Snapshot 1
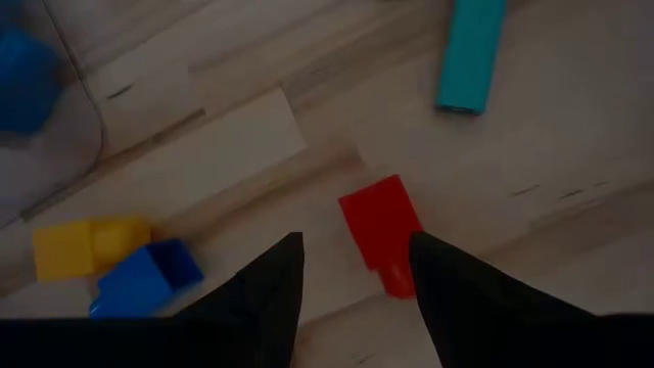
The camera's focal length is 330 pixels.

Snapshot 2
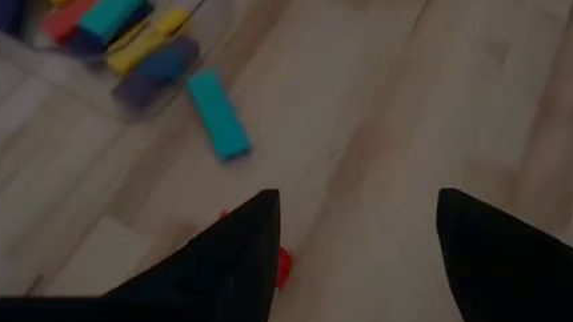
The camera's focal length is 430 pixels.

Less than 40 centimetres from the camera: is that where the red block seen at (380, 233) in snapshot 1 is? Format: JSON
{"value": true}

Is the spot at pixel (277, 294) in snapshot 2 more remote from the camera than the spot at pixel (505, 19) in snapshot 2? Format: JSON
{"value": false}

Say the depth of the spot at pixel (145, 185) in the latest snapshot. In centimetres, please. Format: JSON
{"value_cm": 32.9}

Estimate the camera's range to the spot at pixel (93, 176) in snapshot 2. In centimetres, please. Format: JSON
{"value_cm": 33.0}

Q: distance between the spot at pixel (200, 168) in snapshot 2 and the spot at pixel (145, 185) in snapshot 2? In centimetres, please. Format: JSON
{"value_cm": 4.1}

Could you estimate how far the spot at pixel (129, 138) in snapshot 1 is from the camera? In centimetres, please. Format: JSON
{"value_cm": 21.8}

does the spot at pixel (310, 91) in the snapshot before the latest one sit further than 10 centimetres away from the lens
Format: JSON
{"value": true}

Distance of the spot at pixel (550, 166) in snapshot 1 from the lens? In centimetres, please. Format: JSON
{"value_cm": 17.5}

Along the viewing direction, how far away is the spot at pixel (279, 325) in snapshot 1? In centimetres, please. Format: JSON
{"value_cm": 7.3}

